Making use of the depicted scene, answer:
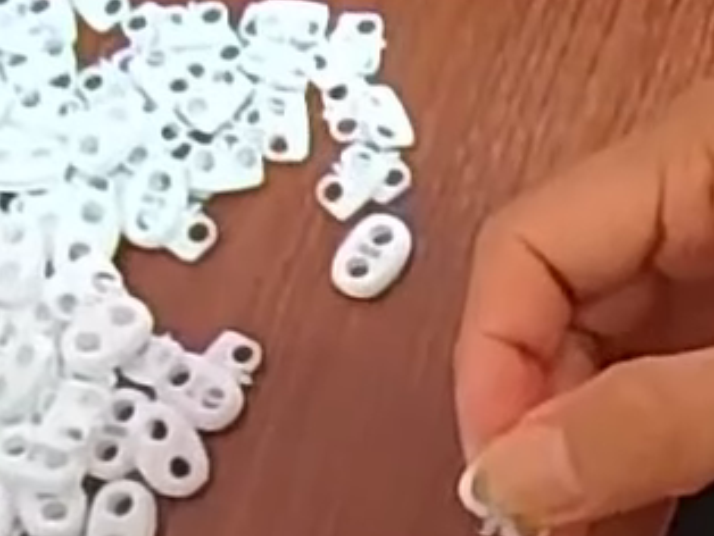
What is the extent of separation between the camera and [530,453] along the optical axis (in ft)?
0.80

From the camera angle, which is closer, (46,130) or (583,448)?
(583,448)

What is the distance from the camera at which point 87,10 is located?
41.0cm

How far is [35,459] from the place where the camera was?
346mm

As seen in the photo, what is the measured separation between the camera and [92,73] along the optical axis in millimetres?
400

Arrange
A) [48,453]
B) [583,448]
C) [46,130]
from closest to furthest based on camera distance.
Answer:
[583,448], [48,453], [46,130]

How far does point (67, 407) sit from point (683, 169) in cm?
16.6

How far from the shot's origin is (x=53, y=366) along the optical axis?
14.02 inches

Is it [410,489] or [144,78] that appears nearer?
[410,489]

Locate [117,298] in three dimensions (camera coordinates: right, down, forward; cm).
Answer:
(-5.7, 0.8, 36.1)

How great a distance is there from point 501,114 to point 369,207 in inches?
1.68

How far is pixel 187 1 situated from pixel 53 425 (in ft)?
0.40

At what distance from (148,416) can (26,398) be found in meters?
0.03

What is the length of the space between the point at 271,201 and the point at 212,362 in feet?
0.15

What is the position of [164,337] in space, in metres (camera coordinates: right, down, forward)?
(-0.046, 0.017, 0.362)

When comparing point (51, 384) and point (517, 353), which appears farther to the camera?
point (51, 384)

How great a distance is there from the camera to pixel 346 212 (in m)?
0.38

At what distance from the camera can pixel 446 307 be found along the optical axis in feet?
1.20

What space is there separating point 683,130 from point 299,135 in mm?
152

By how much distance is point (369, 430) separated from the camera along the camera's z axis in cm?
35.8

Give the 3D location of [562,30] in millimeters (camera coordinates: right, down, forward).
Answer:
(54, -63, 394)

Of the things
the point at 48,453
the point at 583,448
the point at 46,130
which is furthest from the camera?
the point at 46,130

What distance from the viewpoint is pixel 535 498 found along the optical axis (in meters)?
0.24
